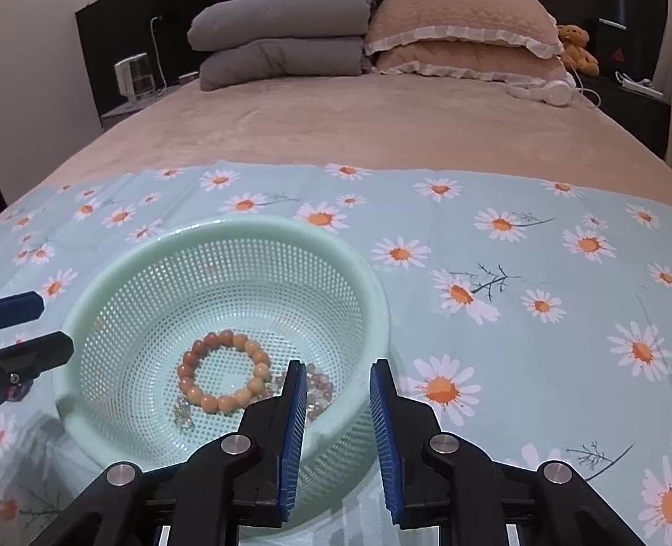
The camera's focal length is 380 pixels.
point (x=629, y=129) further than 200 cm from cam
No.
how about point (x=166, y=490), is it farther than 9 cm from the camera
No.
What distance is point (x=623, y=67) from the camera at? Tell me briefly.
Roughly 109.4 cm.
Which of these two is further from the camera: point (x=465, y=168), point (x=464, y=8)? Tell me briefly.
I'd go with point (x=464, y=8).
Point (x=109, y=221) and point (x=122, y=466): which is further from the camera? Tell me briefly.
My answer is point (x=109, y=221).
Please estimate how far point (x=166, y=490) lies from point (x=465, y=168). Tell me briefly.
I get 52.6 cm.
